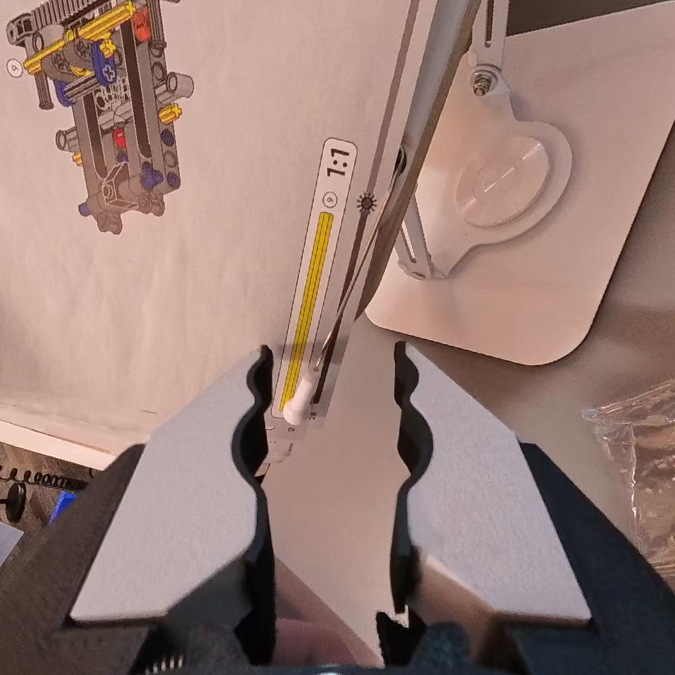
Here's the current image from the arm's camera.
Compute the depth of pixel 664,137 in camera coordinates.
0.271 metres.
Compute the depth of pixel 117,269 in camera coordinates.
0.143 metres.
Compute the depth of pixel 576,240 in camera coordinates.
0.282 metres.
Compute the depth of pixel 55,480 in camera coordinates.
1.739 metres.
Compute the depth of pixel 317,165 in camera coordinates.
0.137 metres.
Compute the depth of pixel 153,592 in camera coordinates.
0.060 metres.
